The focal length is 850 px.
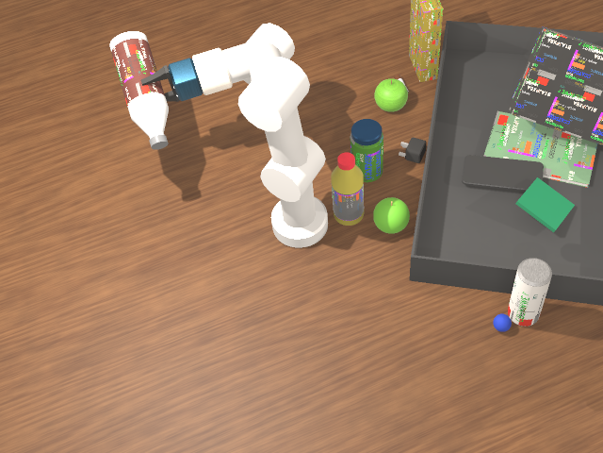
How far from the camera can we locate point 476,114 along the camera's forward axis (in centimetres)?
170.0

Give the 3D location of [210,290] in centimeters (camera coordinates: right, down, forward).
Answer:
(-16.2, 11.3, 150.4)

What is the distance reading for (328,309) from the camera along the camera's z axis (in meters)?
1.464

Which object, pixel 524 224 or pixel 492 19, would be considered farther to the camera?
pixel 492 19

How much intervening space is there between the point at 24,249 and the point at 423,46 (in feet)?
2.844

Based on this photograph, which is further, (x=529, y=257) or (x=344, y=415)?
(x=529, y=257)

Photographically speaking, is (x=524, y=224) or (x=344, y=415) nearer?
(x=344, y=415)

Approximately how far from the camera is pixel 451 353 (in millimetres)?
1397

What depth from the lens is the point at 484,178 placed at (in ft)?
5.184

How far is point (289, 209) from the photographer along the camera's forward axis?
1.488 metres

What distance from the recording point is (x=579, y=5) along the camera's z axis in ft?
6.147

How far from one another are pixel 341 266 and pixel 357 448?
0.339m

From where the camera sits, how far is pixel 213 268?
1531 millimetres

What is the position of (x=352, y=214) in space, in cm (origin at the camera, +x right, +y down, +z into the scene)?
(9.3, -2.1, 154.0)

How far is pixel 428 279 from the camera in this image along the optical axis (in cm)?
147.1

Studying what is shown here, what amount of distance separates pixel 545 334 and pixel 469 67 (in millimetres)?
639

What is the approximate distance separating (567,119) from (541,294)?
401 millimetres
